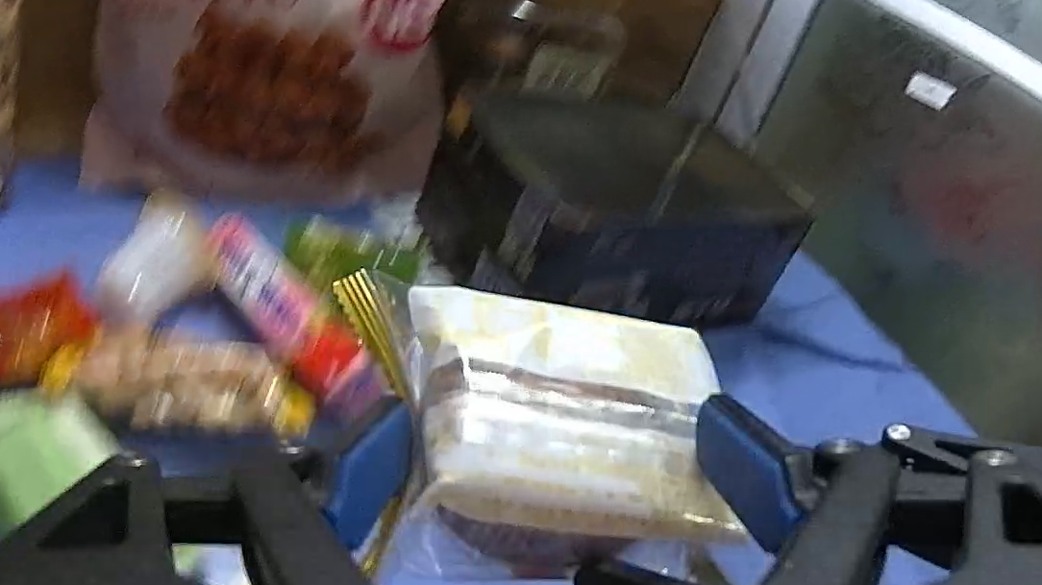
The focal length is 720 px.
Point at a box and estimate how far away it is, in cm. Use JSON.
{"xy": [621, 207], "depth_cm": 33.4}
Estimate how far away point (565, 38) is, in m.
0.428
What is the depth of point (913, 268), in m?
0.567
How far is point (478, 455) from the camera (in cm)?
13.0
